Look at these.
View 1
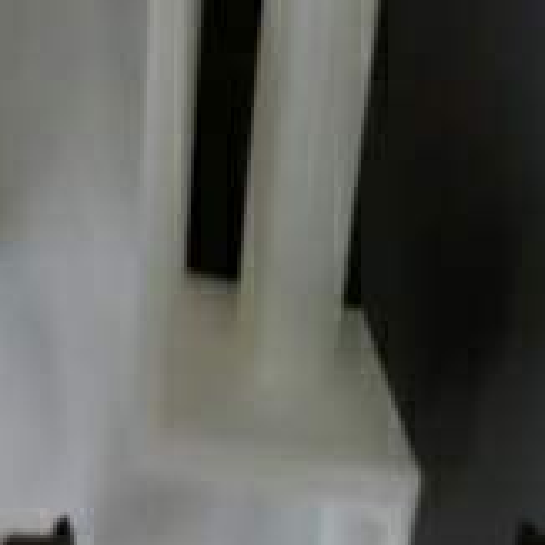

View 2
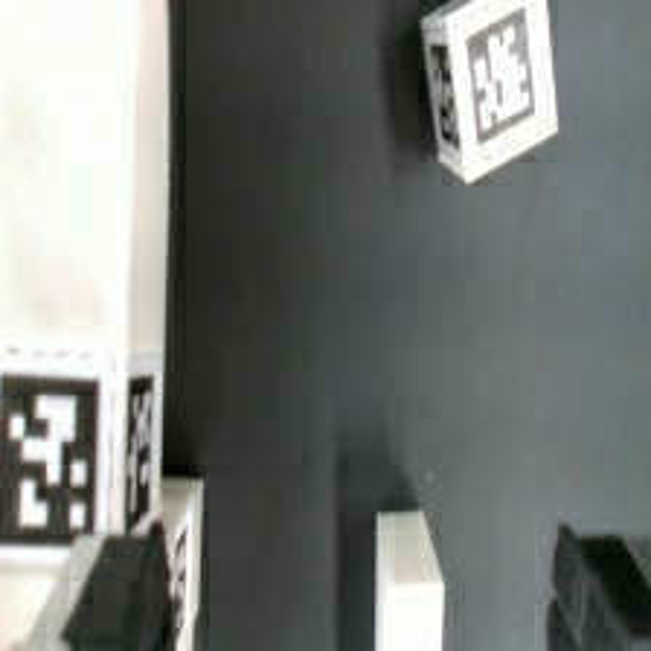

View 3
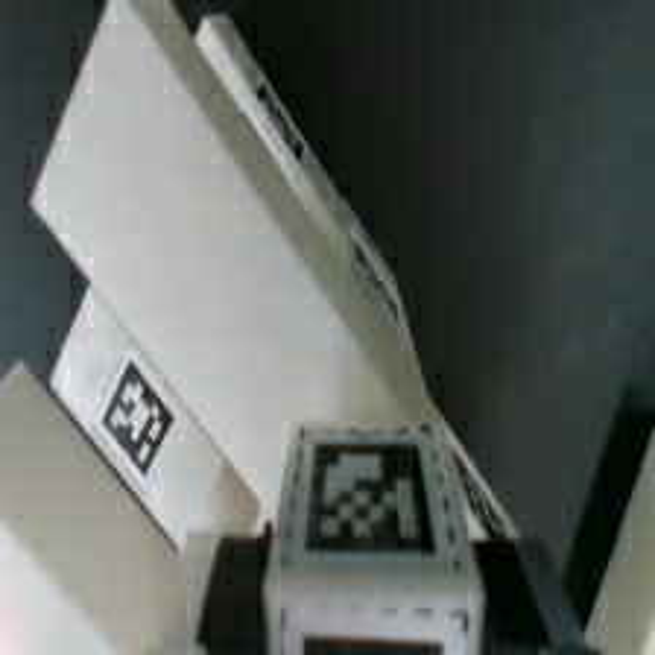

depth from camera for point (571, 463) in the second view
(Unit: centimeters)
It's 20.9 centimeters away.
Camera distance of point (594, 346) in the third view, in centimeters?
20.4 centimeters or so.
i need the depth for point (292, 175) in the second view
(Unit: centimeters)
It's roughly 17.5 centimeters from the lens.
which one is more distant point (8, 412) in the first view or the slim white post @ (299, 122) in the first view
Point (8, 412) in the first view, by depth.
